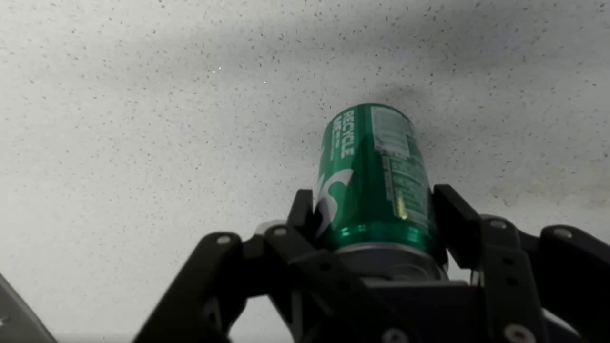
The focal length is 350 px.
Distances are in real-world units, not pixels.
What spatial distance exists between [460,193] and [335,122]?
22.8 cm

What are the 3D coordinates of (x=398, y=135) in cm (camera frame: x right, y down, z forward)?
(4.7, -1.9, 18.0)

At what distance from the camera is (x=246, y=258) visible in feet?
0.371

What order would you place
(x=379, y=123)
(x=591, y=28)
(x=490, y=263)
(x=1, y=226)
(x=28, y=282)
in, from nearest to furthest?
(x=490, y=263), (x=379, y=123), (x=591, y=28), (x=1, y=226), (x=28, y=282)

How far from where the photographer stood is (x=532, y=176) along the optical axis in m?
0.351

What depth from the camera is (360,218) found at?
0.136 meters

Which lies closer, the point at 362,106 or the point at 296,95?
the point at 362,106

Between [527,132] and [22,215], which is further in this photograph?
[22,215]

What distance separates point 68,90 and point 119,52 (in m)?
0.073

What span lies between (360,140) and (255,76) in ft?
0.581

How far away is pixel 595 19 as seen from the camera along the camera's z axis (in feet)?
0.888

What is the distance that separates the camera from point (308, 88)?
0.320m

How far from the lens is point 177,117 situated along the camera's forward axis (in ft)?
1.137

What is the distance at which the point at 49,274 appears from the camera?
50.0 centimetres

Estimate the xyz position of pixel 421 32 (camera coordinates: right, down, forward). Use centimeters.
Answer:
(9.3, -11.4, 28.6)

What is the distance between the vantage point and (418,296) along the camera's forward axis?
9.3 cm

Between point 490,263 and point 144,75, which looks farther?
point 144,75

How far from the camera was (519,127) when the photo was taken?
12.76 inches

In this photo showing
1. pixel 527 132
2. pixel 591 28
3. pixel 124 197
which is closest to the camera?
pixel 591 28

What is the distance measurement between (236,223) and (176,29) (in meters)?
0.221

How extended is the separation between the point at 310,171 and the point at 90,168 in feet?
0.804

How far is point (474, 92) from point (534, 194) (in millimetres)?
139

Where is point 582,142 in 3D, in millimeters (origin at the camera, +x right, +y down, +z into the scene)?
(257, -27, 328)
